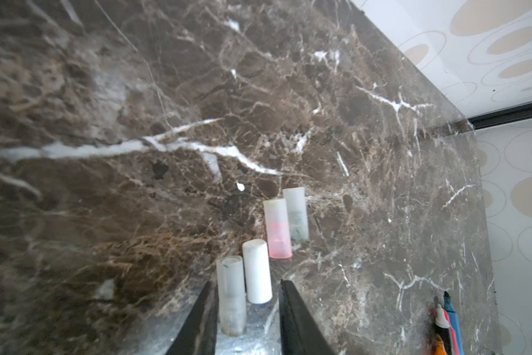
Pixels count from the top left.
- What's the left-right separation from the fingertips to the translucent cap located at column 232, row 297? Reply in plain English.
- Just about 0.9cm left.
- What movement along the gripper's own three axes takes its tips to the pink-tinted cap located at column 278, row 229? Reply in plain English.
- 1.9cm right, 0.1cm up and 4.1cm forward in the hand's frame.
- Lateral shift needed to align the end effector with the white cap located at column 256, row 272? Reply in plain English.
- Close to 0.5cm right.
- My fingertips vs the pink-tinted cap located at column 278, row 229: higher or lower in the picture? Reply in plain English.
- The fingertips are lower in the picture.
